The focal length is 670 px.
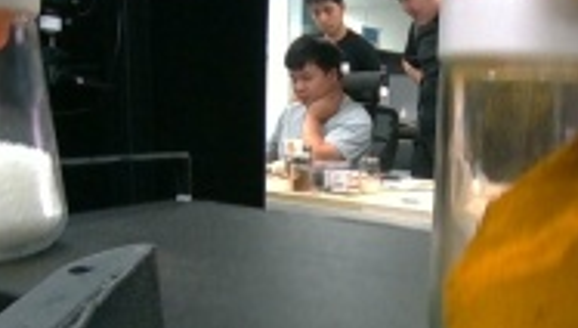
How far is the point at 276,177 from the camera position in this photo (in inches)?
85.59

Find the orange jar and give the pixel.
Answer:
(564,239)

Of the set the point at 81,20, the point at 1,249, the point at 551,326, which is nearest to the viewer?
the point at 551,326

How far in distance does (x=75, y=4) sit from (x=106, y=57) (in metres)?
0.122

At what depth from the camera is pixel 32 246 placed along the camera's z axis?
0.319m

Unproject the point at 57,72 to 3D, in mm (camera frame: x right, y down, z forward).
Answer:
(-464, -182, 1495)

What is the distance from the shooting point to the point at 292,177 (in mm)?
2026

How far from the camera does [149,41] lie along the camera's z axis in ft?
5.476

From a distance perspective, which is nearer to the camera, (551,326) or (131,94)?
(551,326)

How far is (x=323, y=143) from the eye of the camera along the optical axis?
2.549m

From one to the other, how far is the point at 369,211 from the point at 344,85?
1.247 metres

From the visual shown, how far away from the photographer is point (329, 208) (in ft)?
5.927

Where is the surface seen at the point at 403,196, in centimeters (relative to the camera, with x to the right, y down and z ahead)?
(31.3, 8.8, 180.4)

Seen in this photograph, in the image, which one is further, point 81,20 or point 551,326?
point 81,20

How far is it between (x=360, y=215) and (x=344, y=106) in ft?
3.306

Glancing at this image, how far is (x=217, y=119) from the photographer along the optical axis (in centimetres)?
168.4

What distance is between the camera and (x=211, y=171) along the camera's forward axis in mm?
1704

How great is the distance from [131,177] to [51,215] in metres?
1.333
